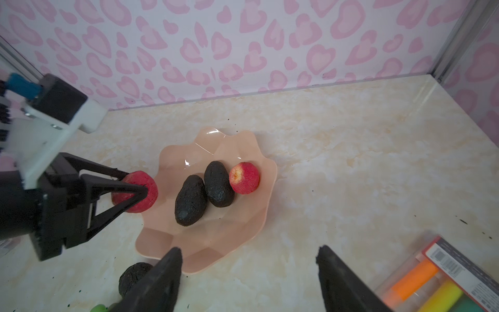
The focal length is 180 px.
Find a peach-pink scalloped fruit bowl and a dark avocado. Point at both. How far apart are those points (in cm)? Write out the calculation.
Peach-pink scalloped fruit bowl: at (229, 225), depth ≈ 29.6 cm
Dark avocado: at (191, 202), depth ≈ 29.0 cm
Gap across the image ≈ 7.4 cm
Depth gap = 29.6 - 29.0 = 0.6 cm
Total distance = √(gap across the image² + depth gap²) = √(7.4² + 0.6²) = 7.4 cm
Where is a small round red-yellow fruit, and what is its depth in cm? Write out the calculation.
Location: (243, 174)
Edge pixels: (229, 178), (259, 178)
Size in pixels = 259 - 229 = 30 px
Physical size ≈ 5.1 cm
Depth = focal length × physical size / size in pixels = 180 × 5.1 / 30 = 30.6 cm
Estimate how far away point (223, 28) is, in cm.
43.9
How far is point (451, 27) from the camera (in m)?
0.393
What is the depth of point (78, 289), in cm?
29.9
